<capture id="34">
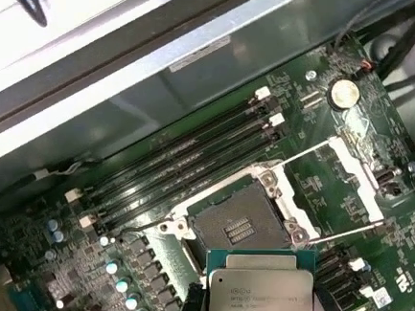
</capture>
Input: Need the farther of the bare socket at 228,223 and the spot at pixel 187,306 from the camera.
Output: The bare socket at 228,223 is more distant.
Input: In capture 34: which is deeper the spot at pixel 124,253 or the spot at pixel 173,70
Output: Farther: the spot at pixel 124,253
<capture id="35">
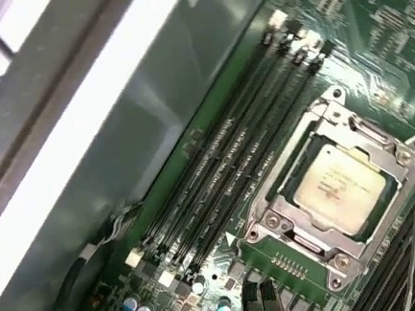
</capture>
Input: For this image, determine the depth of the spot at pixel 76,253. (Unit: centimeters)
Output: Close to 16.8 cm.
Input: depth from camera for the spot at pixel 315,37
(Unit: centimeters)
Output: 20.1 cm from the camera.
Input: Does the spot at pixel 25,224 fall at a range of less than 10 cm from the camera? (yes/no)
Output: yes
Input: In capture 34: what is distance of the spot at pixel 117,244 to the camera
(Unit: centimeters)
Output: It's about 28.0 cm away.
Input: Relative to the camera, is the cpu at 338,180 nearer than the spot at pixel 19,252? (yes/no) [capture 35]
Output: no
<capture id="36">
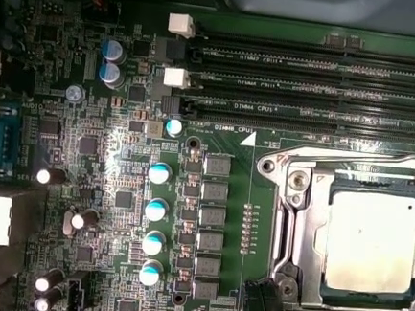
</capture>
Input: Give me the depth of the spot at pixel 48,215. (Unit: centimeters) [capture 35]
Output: 7.0 cm.
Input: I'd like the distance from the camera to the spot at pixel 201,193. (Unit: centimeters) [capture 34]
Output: Around 27.6 cm.
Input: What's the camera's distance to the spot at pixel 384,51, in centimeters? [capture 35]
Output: Roughly 21.7 cm.
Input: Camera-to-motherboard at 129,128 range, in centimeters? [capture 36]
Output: The camera is 16.4 cm from the motherboard at 129,128.
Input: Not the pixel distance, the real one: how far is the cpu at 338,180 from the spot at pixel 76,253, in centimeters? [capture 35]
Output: Best guess: 13.9 cm.
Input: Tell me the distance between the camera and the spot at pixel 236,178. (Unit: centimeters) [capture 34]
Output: Approximately 27.4 cm.
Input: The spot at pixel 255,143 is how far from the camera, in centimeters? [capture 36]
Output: The camera is 16.3 cm from the spot at pixel 255,143.
